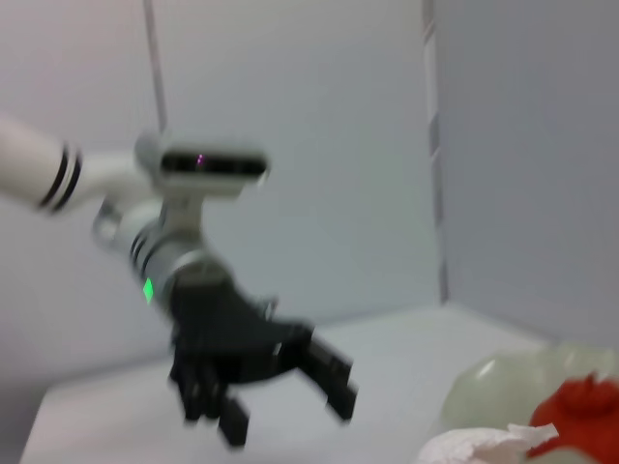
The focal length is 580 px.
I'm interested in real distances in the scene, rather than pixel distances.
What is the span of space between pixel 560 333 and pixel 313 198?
378 mm

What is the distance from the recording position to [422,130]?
89.9cm

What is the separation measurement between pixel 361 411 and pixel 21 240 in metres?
0.490

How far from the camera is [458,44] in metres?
0.821

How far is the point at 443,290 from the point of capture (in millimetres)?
943

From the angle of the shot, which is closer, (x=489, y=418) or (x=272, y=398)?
(x=489, y=418)

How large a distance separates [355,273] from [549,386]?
41.6 centimetres

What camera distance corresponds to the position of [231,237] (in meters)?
0.846

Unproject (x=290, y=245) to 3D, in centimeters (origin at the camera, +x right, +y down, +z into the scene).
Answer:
(-3.8, 1.8, 87.0)

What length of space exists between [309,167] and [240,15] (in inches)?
8.97

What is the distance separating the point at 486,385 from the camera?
0.508 metres

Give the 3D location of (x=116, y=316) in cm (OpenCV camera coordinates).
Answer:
(-27.5, 11.5, 81.3)

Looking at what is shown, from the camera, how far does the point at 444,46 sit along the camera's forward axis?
0.854 metres

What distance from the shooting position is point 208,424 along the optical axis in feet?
1.975

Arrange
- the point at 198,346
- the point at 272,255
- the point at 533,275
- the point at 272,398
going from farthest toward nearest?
the point at 272,255 > the point at 533,275 > the point at 272,398 > the point at 198,346

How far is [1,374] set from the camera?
769 millimetres

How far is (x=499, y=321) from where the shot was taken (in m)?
0.821

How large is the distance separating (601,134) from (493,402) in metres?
0.307

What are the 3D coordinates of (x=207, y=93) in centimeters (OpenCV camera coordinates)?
(-14.9, -19.3, 81.0)

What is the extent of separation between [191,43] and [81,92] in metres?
0.156

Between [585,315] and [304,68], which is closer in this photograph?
[585,315]

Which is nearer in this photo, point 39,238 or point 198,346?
point 198,346

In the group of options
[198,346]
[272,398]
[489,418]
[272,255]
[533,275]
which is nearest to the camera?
[198,346]
